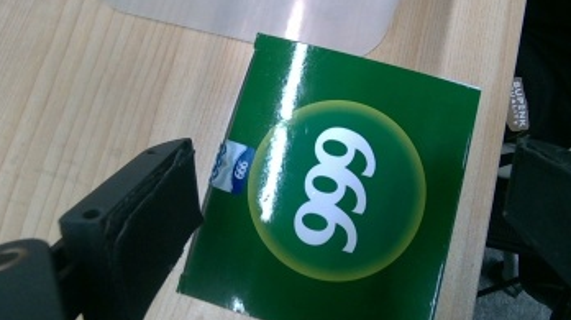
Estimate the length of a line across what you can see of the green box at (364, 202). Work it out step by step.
True size ≈ 7.4 cm
Endpoints: (217, 164), (452, 225)
Size in pixels = sqrt((452 - 217)^2 + (225 - 164)^2) = 243 px
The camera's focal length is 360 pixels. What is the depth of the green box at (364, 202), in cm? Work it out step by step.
Depth = focal length * true size / size in pixels = 360 * 7.4 / 243 = 11.0 cm
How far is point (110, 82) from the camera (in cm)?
19.8
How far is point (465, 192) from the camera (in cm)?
18.0
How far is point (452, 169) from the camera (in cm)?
10.9
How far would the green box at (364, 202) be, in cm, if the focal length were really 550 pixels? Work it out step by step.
Depth = focal length * true size / size in pixels = 550 * 7.4 / 243 = 16.7 cm
